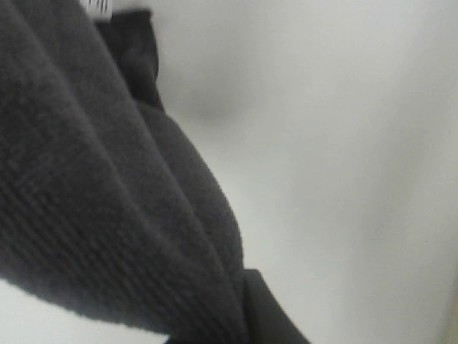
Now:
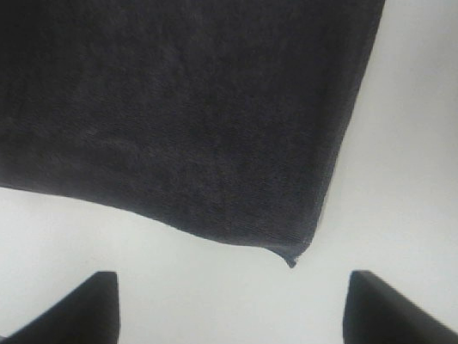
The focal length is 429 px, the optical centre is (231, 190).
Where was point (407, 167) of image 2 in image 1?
[332, 303]
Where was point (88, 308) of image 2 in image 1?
on the gripper
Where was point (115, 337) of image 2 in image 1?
on the gripper
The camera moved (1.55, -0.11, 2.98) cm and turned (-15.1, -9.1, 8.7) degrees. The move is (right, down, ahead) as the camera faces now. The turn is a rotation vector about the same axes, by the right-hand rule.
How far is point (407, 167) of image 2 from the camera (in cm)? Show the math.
Match in image 1: (332, 303)
Lens distortion: small
Without the rotation = (332, 303) rotated by (15.1, 9.1, -8.7) degrees = (411, 168)
Shift in x = 411 - 407 = 4 px, too small to triangulate
Depth by eye ≈ 27.3 cm
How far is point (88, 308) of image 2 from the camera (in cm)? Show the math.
Match in image 1: it moves with the camera, so can't triangulate
Depth by eye ≈ 9.6 cm
